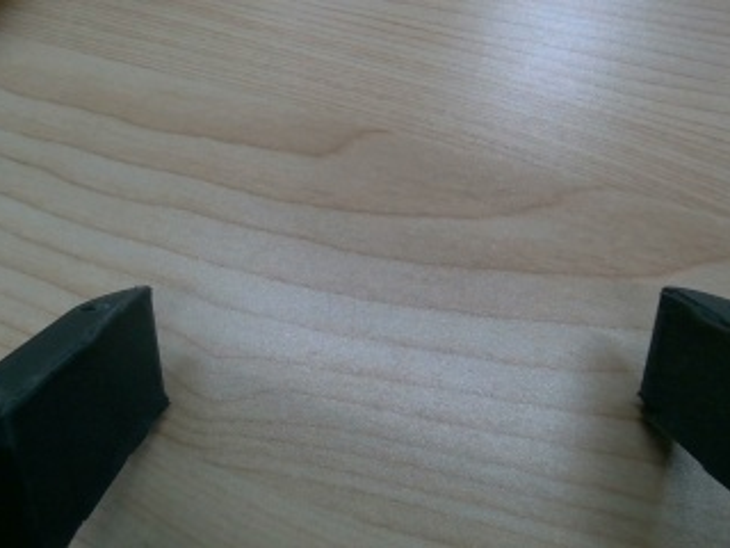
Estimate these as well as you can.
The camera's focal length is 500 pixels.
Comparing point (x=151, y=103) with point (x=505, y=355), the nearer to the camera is point (x=505, y=355).
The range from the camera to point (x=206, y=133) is 0.12 m.
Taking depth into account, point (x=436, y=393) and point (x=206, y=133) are 0.08 m apart.
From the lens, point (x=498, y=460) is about 0.09 m away.
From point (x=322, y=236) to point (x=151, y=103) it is 0.06 m.
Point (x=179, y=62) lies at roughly 0.14 m from the camera.
